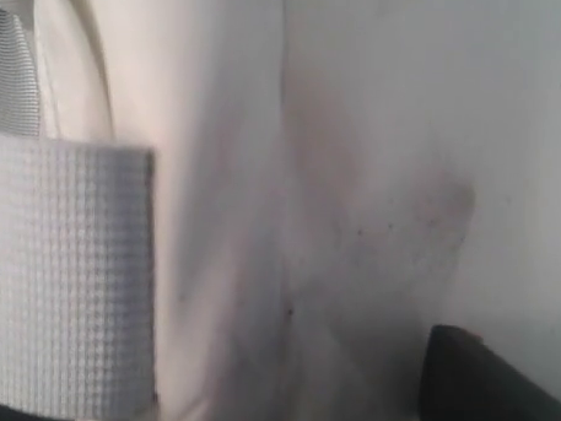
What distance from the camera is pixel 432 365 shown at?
4.58 inches

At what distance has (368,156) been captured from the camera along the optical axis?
121mm

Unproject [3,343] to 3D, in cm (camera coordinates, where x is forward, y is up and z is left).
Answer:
(8.3, -1.8, 3.9)

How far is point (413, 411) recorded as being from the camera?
0.127m

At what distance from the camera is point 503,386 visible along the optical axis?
3.76 inches

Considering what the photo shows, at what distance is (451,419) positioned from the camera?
0.354 feet

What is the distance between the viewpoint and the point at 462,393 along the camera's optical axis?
104 millimetres

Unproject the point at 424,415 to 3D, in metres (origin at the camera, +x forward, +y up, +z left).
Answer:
(0.121, -0.040, -0.028)

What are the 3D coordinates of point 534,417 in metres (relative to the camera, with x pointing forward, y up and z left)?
(0.087, -0.029, -0.035)

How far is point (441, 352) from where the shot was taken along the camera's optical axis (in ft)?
0.366

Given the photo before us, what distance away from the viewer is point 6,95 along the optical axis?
18.8 centimetres

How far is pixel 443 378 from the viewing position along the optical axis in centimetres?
11.1
